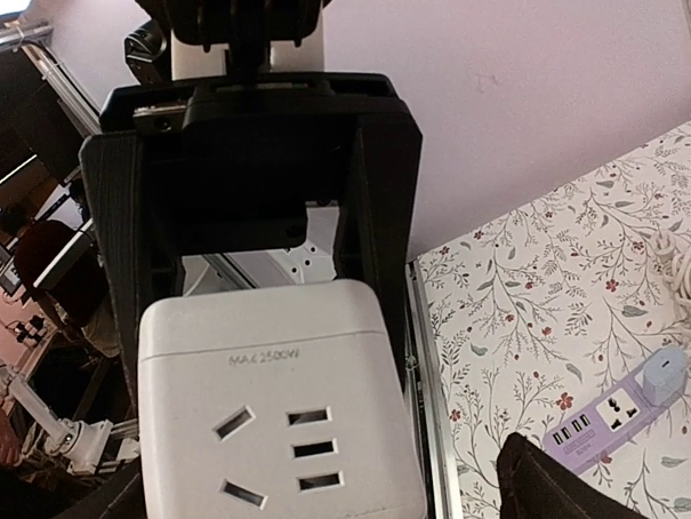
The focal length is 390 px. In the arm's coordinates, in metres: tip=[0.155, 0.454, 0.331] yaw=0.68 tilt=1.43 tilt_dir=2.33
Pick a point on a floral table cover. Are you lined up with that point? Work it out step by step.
Floral table cover: pixel (552, 300)
Spot straight below the gripper: (338, 464)
Error right in the image ≈ 0.132 m
Error up in the image ≈ 0.291 m
Image right, in the arm's axes = (cos(yaw), sin(yaw)) = (cos(0.68), sin(0.68)) = (0.778, 0.629)
Image up, in the arm's axes = (-sin(yaw), cos(yaw)) = (-0.629, 0.778)
Move = error right × image right + error up × image up = 0.132 × (0.778, 0.629) + 0.291 × (-0.629, 0.778) = (-0.080, 0.309) m
New position = tip + move = (0.155, 0.454) + (-0.080, 0.309) = (0.075, 0.763) m
Distance to move = √((-0.080)² + 0.309²) = 0.319 m
Lined up (within 0.02 m)? 0.319 ≥ 0.02, so no
